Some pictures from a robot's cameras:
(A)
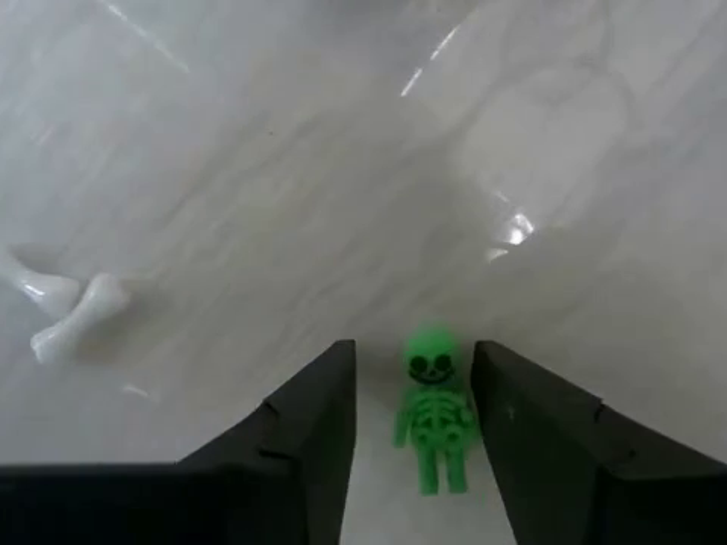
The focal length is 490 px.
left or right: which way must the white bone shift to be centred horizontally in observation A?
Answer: Right
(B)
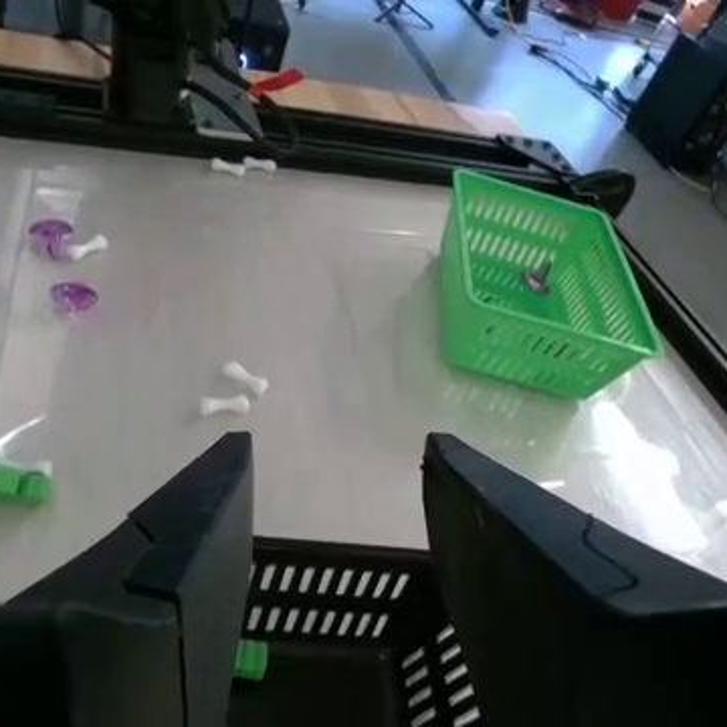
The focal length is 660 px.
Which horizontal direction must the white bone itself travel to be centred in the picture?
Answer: Right
